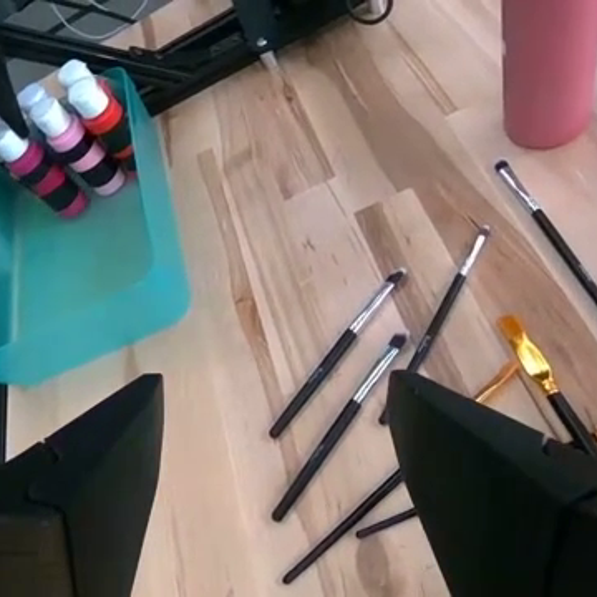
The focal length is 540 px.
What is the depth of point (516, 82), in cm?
31.9
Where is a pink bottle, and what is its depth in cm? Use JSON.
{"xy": [553, 27], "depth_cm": 27.6}
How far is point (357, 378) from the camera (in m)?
0.33
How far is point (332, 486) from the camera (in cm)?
30.8
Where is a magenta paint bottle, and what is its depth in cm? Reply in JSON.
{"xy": [30, 166], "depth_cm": 46.5}
